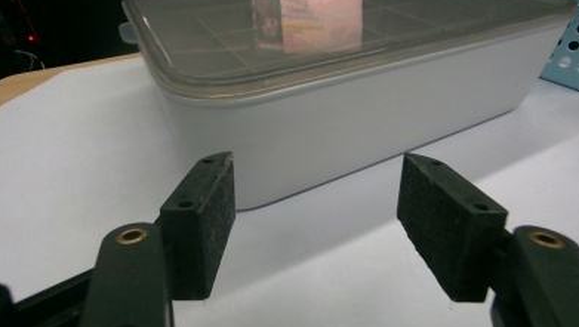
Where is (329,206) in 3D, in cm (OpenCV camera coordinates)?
(2.4, 2.6, 19.6)

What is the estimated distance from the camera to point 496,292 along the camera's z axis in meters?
0.070

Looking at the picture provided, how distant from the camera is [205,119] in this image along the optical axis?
0.146m

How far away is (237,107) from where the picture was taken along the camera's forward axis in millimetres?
143

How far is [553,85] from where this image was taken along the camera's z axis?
1.048 ft

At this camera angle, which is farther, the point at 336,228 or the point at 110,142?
the point at 110,142

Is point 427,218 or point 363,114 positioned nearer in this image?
point 427,218

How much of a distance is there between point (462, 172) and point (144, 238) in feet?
0.703

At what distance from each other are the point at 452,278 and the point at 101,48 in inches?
69.21

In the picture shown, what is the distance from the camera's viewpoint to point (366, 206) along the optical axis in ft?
0.643

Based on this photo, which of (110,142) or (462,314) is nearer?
(462,314)

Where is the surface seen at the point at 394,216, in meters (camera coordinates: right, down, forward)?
(0.062, 0.031, 0.190)

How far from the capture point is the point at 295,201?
0.652ft

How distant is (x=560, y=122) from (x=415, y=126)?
15.0 centimetres

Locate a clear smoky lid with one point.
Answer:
(330, 61)

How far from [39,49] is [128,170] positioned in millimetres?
1761

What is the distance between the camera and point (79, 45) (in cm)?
150.7

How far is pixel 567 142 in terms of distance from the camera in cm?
24.6
